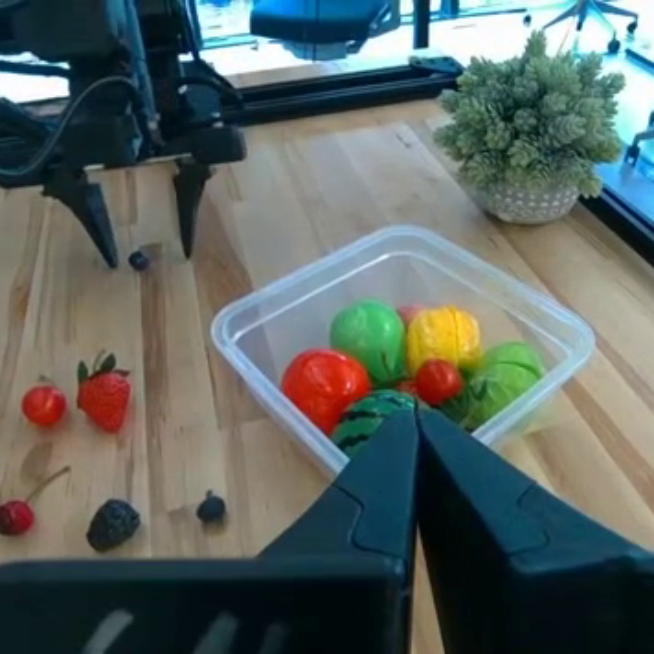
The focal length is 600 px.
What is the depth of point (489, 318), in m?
0.40
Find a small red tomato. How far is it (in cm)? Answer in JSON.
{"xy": [43, 405], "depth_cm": 37.2}
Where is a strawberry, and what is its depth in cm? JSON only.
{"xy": [103, 394], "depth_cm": 37.1}
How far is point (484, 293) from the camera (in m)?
0.39
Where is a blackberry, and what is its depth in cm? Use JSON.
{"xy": [111, 526], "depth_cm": 31.7}
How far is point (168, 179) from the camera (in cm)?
62.3
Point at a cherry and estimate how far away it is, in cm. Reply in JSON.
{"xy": [11, 518], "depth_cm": 31.9}
